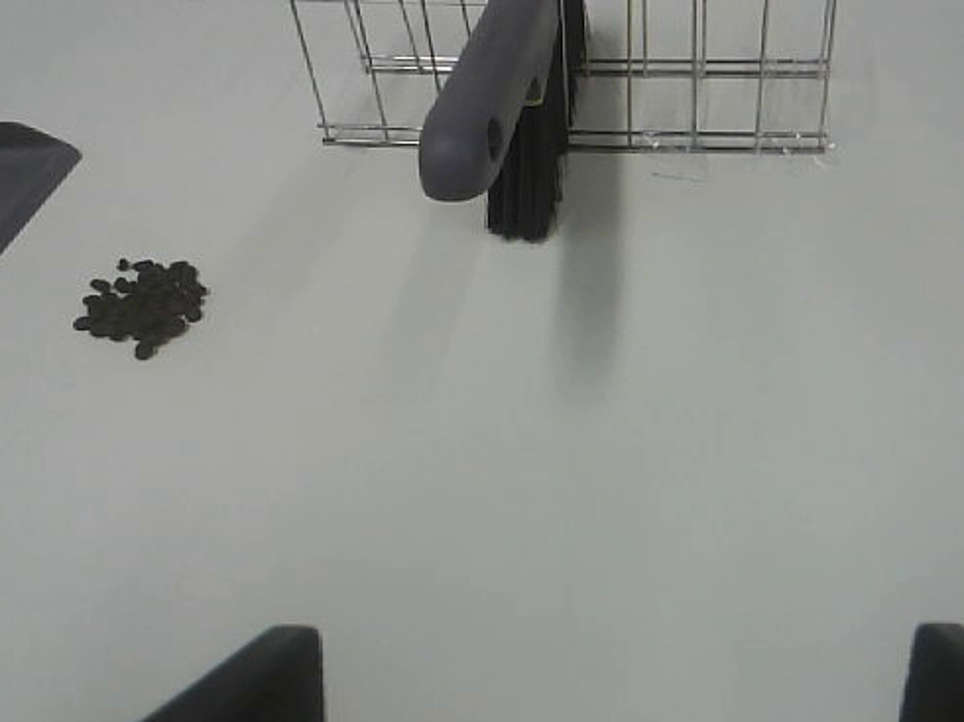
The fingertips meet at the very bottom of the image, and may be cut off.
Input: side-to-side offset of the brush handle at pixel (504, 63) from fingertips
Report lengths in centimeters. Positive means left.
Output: 3.3
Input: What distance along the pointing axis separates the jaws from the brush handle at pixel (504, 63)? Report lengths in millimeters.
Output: 281
